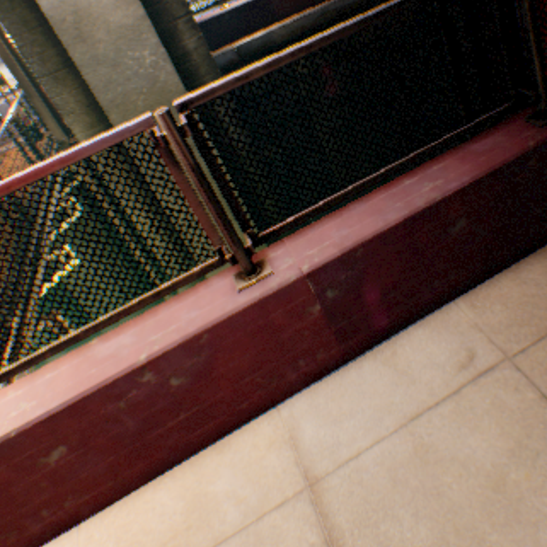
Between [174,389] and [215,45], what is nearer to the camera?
[174,389]

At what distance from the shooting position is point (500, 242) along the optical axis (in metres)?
4.02

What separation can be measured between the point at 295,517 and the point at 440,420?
3.40 feet

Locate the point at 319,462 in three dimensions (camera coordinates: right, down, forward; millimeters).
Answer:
(323, 1164, 3724)

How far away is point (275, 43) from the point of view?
41.9ft

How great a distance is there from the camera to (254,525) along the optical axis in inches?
143

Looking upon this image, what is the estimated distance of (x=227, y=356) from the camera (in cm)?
385

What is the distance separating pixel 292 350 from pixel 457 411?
1.17m

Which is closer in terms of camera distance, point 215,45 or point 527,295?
point 527,295

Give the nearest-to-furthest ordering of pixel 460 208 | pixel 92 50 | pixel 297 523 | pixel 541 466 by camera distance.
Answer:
pixel 541 466, pixel 297 523, pixel 460 208, pixel 92 50

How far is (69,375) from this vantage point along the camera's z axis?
3878 millimetres

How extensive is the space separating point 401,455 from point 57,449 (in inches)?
83.9

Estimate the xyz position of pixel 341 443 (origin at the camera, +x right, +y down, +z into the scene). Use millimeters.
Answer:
(469, 1067, 3748)

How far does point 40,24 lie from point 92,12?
0.99m

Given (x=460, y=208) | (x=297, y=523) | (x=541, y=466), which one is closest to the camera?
(x=541, y=466)

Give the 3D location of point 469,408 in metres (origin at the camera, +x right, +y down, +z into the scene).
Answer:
(1.25, 0.83, 3.51)

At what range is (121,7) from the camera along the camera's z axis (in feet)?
30.9

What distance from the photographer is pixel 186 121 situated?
317cm

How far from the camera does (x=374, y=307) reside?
4.00 meters

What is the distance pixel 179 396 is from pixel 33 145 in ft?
26.8

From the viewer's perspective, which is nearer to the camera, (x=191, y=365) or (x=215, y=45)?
(x=191, y=365)

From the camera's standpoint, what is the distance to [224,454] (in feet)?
13.5

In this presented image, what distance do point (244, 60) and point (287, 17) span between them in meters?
1.54
